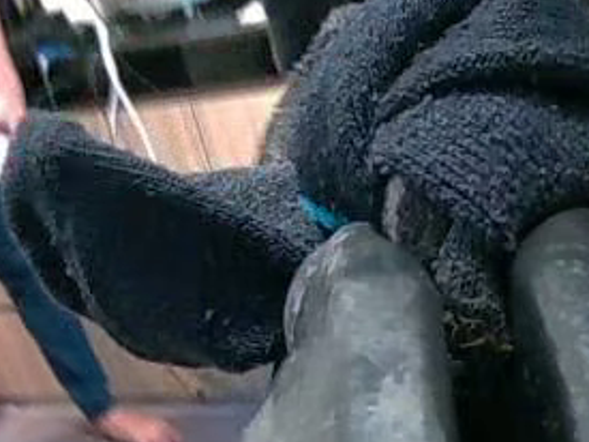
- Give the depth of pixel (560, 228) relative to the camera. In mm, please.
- 79 mm
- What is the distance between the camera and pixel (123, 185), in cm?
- 10.3 cm
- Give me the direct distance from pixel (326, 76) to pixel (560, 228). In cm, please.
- 3.5 cm
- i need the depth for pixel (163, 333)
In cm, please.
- 10.9 cm
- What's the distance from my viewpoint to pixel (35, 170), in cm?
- 10.2 cm
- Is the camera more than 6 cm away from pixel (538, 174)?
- Yep
